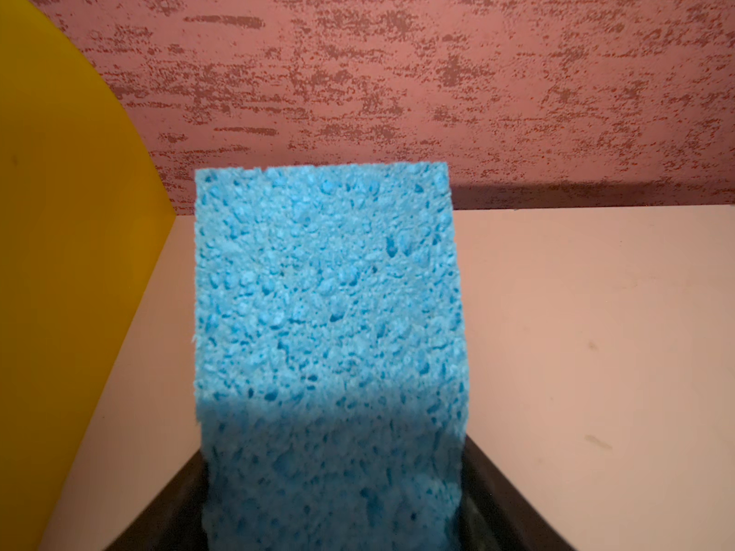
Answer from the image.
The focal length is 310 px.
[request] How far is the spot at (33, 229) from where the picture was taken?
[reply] roughly 8.6 cm
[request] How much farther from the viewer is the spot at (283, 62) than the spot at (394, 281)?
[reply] roughly 19.5 cm
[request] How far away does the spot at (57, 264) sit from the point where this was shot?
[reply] roughly 9.4 cm
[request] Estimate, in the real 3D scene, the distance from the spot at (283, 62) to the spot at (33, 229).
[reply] roughly 25.0 cm
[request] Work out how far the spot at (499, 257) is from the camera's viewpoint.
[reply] roughly 17.9 cm
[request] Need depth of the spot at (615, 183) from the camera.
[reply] roughly 40.2 cm
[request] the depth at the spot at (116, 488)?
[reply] roughly 9.4 cm
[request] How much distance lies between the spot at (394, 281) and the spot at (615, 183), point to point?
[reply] roughly 44.6 cm
